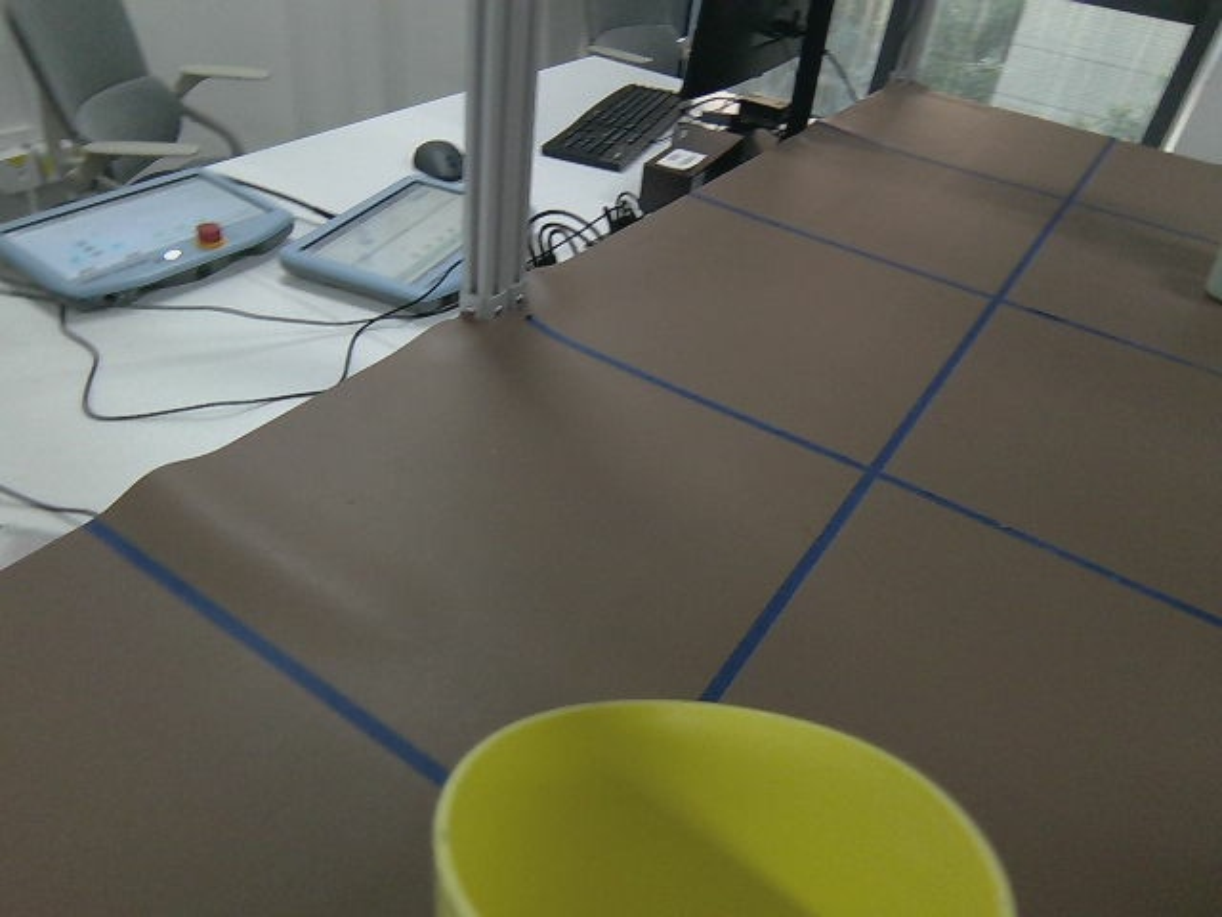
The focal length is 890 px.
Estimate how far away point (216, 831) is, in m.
0.429
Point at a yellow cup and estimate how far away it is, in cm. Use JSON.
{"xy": [625, 807], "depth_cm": 14.4}
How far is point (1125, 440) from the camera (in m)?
0.781
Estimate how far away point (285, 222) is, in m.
1.117
